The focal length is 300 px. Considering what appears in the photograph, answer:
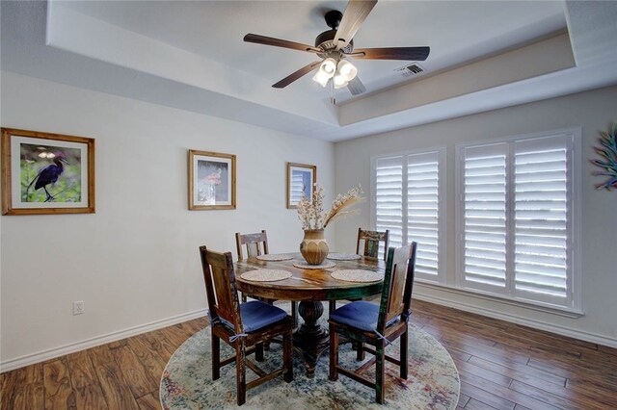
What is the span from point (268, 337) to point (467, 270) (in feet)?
8.99

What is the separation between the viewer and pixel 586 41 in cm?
204

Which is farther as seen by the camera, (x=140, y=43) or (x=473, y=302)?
(x=473, y=302)

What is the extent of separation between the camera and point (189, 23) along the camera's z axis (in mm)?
2303

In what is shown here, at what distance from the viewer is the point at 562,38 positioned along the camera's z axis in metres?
2.40

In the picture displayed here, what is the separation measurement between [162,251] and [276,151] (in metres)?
2.01

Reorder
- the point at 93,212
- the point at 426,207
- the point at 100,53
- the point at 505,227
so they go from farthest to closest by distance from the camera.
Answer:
the point at 426,207 > the point at 505,227 > the point at 93,212 > the point at 100,53

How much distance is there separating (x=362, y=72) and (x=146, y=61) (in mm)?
2026

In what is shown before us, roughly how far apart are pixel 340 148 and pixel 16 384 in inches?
182

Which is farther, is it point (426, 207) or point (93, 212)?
point (426, 207)

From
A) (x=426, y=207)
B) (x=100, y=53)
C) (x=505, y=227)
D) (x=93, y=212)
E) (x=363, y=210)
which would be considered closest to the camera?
(x=100, y=53)

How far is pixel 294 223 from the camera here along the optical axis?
4.55 metres

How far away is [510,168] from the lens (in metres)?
3.30

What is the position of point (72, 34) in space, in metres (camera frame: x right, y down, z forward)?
(-1.70, -1.23, 2.14)

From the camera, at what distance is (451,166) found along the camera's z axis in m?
3.79

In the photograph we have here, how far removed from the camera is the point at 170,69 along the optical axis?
262 centimetres

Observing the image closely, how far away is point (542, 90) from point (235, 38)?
9.61ft

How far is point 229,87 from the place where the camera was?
3.01m

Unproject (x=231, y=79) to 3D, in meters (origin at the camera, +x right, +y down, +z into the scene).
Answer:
(-0.78, -1.28, 3.03)

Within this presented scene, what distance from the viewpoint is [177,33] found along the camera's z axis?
2.44 meters

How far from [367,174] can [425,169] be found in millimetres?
954

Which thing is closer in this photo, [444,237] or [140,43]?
[140,43]

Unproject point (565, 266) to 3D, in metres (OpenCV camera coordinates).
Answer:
(2.57, 0.61, 2.97)
